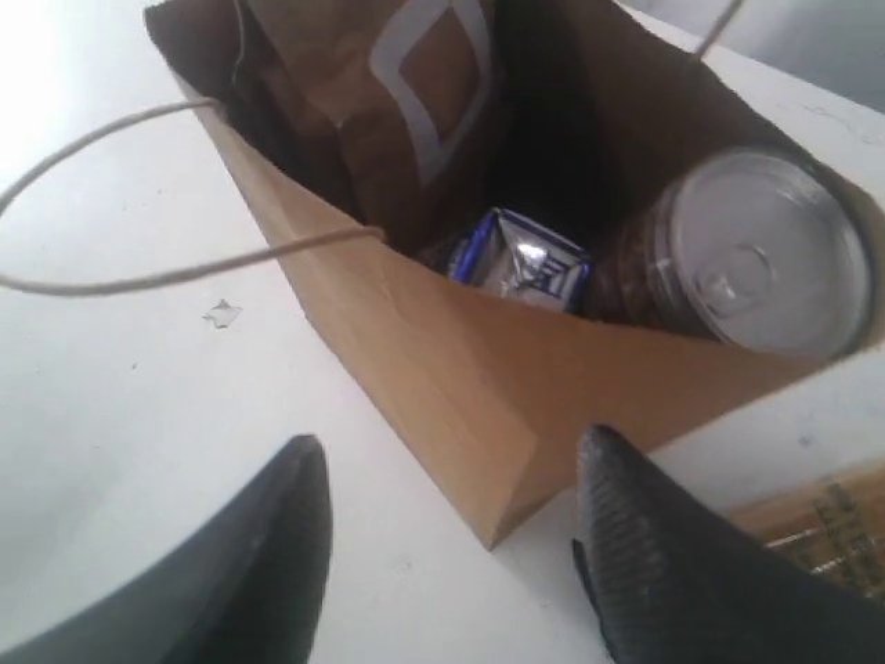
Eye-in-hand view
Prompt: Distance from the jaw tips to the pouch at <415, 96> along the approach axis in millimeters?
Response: 160mm

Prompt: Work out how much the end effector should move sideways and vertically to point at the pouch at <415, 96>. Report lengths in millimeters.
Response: left: 9mm, up: 57mm

